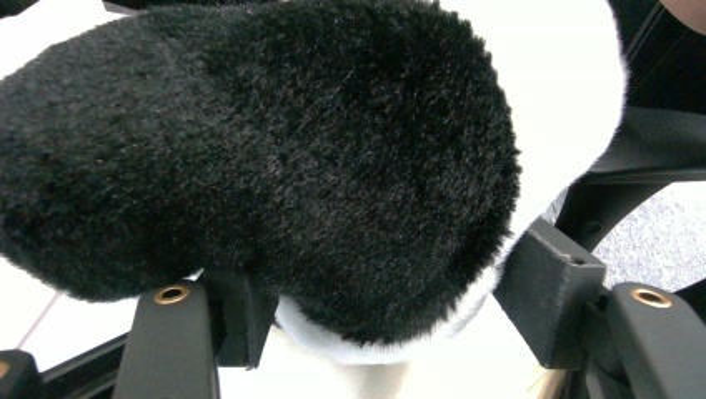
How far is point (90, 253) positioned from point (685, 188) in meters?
1.868

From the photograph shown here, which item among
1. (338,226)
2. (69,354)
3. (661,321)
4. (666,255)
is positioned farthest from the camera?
(666,255)

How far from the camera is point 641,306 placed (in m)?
0.063

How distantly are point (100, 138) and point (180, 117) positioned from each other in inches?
0.63

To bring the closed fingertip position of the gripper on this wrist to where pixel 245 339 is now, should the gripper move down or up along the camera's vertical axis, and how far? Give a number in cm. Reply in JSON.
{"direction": "down", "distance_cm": 2.2}

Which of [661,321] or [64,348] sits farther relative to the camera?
[64,348]

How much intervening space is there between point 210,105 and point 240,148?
0.41 inches

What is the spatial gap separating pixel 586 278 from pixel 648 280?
4.565 ft

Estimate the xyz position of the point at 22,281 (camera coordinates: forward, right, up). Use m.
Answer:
(0.201, -0.185, -0.046)

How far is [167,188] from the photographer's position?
0.075 metres

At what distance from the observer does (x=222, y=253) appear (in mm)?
72

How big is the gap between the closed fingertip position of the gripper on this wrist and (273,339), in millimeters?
156

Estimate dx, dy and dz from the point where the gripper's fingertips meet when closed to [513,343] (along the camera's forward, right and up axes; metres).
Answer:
(0.137, 0.102, -0.093)

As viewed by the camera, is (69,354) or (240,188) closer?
(240,188)

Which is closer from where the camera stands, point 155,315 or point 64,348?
point 155,315

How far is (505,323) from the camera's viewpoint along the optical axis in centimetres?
25.8

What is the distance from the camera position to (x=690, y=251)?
1.207 meters

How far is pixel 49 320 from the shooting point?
22.5 cm

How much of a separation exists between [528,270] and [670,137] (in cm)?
39.5

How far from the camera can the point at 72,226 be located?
7.5 cm

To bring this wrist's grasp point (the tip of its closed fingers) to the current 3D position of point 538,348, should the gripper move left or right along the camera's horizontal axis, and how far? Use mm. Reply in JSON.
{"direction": "right", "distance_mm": 31}

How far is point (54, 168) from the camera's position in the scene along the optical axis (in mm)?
70

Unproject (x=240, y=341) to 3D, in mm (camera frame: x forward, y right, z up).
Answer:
(75, -24, -30)

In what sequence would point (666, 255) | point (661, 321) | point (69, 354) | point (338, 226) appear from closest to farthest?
point (661, 321)
point (338, 226)
point (69, 354)
point (666, 255)

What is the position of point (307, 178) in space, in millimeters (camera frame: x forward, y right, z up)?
(79, -10, 5)

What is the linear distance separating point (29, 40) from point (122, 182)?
17.72 inches

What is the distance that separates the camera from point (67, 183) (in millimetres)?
72
